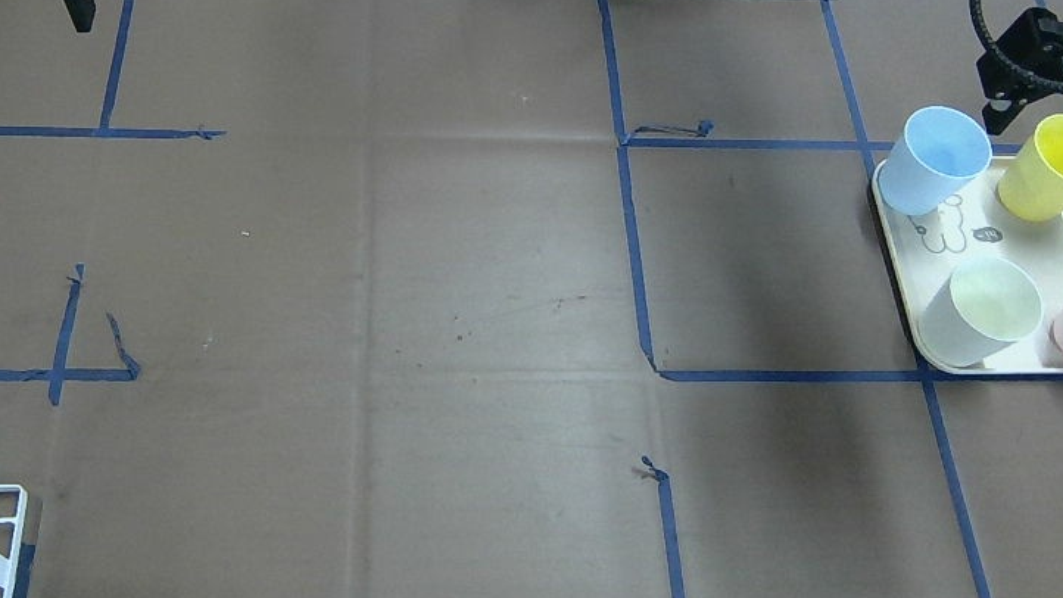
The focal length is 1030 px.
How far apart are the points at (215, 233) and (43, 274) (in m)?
0.149
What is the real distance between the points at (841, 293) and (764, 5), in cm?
33.8
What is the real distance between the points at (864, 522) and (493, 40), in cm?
55.7
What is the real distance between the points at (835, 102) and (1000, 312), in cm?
26.7
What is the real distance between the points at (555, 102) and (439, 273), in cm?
22.1
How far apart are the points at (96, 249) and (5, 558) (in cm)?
26.9
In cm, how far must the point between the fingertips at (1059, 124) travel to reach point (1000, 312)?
22.7
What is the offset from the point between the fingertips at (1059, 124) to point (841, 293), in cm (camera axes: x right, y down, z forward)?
-6.1, 12.9, 22.2
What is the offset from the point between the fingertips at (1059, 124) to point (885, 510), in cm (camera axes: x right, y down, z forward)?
-6.1, 29.6, 13.0
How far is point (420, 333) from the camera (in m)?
0.872
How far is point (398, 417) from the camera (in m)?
0.837
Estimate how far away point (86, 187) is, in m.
0.935
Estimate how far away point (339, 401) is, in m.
0.839
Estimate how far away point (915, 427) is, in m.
0.856
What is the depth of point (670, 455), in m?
0.832
